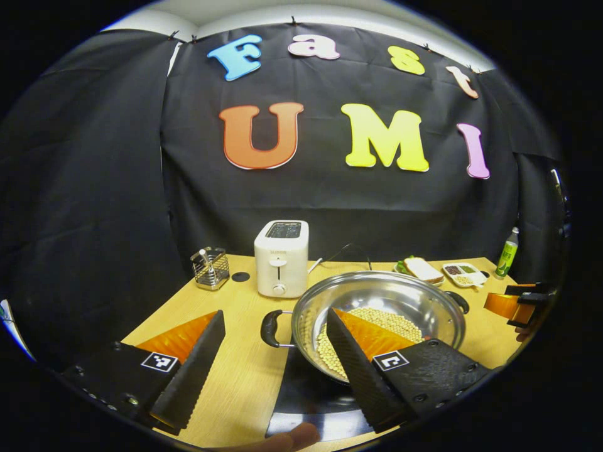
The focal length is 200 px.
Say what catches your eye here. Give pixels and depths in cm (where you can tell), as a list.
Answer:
- wooden table (249, 370): 22.2 cm
- black cooktop (312, 402)

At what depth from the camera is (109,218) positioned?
0.44 m

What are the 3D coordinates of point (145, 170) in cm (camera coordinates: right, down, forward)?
(-56.7, -24.0, 54.8)

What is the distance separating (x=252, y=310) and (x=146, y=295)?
533 millimetres

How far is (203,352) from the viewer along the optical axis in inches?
3.17

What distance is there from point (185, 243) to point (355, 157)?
772mm

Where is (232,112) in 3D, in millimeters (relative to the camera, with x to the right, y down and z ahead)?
(-244, -491, 609)

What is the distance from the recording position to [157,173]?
59.7cm

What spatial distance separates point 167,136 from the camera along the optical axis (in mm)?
603

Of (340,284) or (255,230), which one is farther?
(255,230)

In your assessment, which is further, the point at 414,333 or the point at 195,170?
the point at 195,170

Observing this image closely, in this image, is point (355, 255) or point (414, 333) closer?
point (414, 333)

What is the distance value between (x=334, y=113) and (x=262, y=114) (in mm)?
266

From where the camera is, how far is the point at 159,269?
0.63 meters

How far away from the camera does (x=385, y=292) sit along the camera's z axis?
0.34m

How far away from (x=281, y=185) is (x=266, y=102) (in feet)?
1.24

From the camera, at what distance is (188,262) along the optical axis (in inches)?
29.53

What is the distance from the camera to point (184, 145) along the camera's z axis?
624mm
